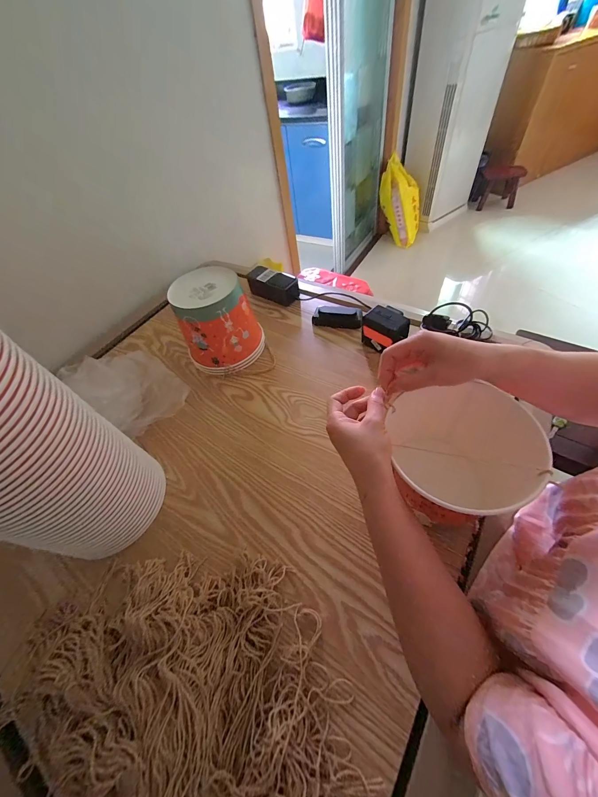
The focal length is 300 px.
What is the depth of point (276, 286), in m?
0.69
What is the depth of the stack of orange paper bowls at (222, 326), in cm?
57.8
